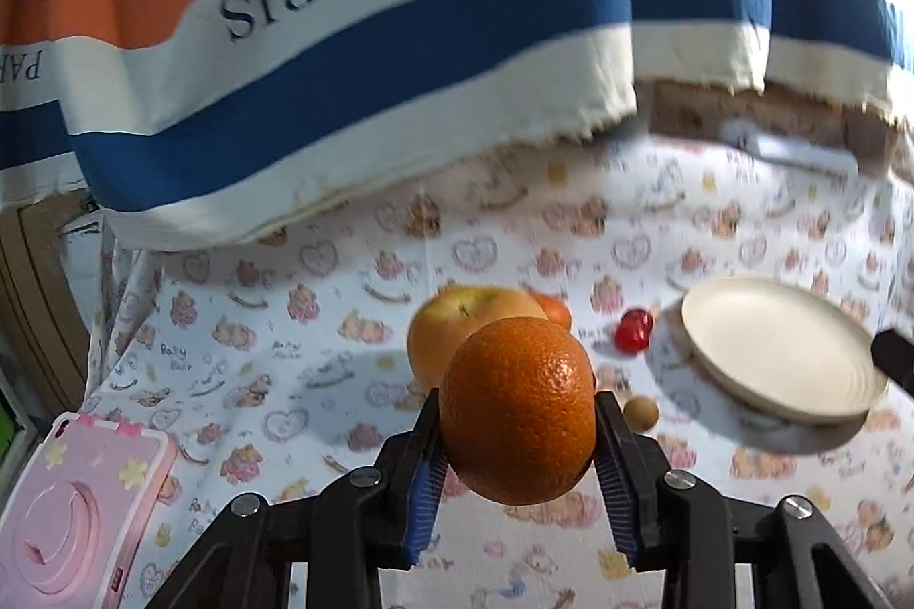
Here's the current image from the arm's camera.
Please work out how wide the orange at (x=517, y=389) is. Give it in millimetres. Reply in plain English.
Best guess: 37 mm.
closer to camera: the orange at (x=517, y=389) or the big yellow apple at (x=450, y=316)? Reply in plain English.
The orange is closer to the camera.
How far does the camera sit from the striped cloth at (x=234, y=38) in millimetres? Reply in plain English.
It's about 178 mm away.
